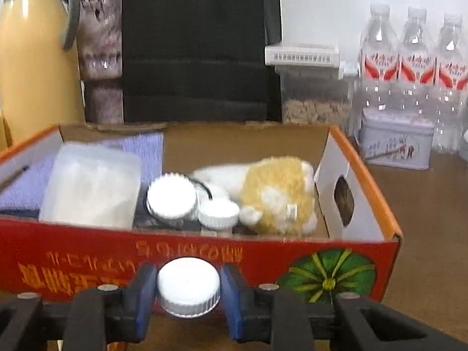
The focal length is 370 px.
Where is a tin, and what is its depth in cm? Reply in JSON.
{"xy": [397, 145], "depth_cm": 44.1}
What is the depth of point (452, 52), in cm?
43.2
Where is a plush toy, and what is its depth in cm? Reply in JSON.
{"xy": [270, 197], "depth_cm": 25.3}
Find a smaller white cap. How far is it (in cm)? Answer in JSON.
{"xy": [189, 287], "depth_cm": 13.3}
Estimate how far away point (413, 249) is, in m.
0.278
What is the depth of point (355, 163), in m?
0.278
